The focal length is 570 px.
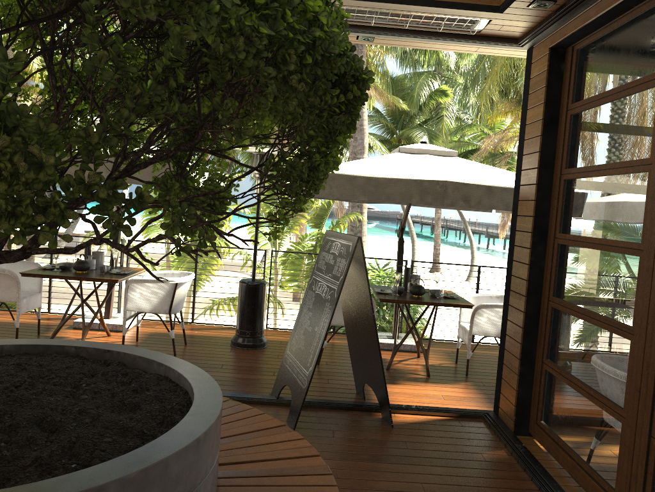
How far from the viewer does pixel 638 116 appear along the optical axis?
3130 mm

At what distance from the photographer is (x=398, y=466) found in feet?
11.7

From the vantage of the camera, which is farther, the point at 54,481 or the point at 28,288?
the point at 28,288

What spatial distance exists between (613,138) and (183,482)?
3012 millimetres

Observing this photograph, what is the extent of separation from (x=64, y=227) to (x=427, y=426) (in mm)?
3754

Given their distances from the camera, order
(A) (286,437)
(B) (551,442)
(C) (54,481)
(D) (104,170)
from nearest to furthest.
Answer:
(C) (54,481)
(A) (286,437)
(B) (551,442)
(D) (104,170)

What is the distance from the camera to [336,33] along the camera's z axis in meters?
1.34

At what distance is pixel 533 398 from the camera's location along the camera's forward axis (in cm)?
418

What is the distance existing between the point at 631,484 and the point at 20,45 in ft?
12.3

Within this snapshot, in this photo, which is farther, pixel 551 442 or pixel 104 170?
pixel 104 170

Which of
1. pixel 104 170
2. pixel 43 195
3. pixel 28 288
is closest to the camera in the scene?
pixel 43 195

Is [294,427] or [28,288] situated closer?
[294,427]

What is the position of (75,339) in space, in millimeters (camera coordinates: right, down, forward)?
(-2633, 1087, 5934)

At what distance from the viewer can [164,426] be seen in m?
1.96

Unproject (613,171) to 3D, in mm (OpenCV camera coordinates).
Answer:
(1676, -374, 3327)

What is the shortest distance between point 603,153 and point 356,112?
2.56 m

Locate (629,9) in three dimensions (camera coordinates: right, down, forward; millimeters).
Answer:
(1723, -1288, 3240)

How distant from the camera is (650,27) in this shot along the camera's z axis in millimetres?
3071

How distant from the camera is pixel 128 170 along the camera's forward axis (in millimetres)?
1820

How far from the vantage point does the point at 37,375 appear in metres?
2.24

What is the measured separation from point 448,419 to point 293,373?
4.19 ft

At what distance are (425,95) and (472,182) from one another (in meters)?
28.4

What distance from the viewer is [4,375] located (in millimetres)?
2201
